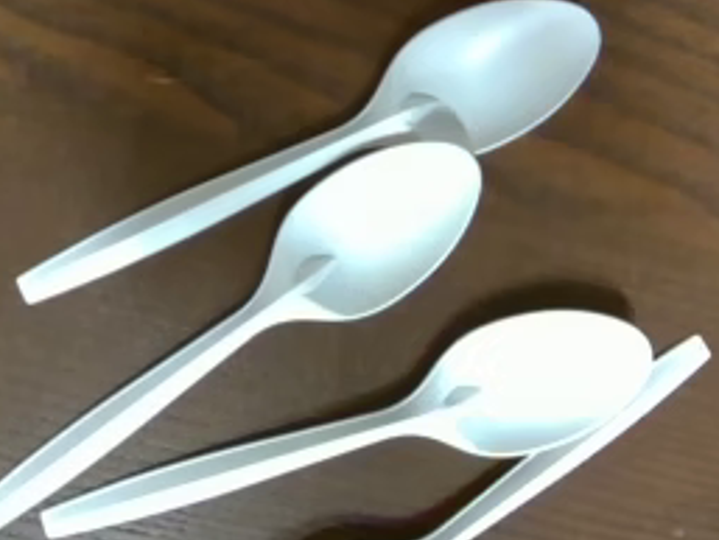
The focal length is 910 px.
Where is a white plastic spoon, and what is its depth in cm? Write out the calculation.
Position in the image: (499, 60)
Opposite edges: (34, 300), (595, 20)
Size in the image = √((595 - 34)² + (300 - 20)²) = 627 px
Actual size ≈ 16.8 cm
Distance = focal length × actual size / size in the image = 910 × 16.8 / 627 = 24.4 cm
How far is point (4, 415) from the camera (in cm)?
24.3
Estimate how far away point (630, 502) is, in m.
0.261
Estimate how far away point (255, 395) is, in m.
0.250
